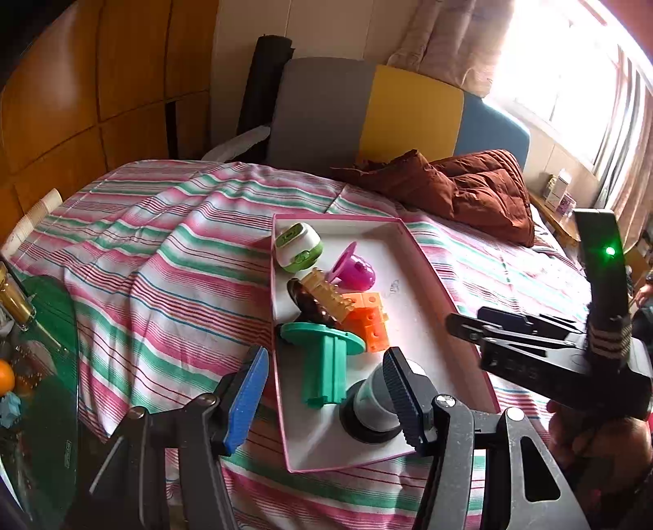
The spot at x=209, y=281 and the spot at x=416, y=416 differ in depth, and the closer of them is the spot at x=416, y=416.
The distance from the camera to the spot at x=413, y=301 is eleven inches.
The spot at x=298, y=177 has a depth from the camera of nineteen inches.
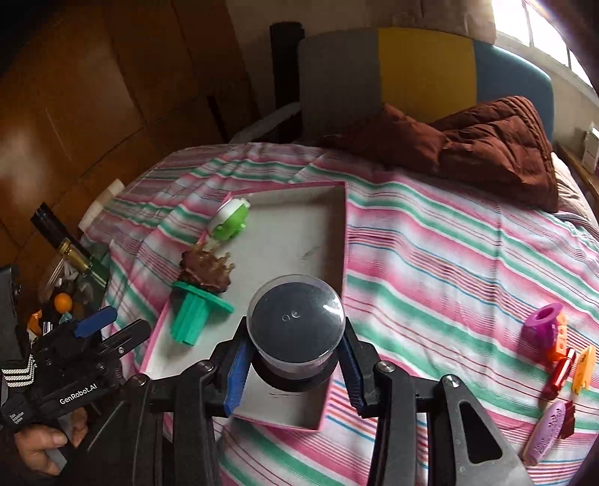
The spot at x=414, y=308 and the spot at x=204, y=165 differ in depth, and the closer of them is the spot at x=414, y=308.
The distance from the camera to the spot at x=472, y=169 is eleven inches.
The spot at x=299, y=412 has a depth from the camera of six inches.
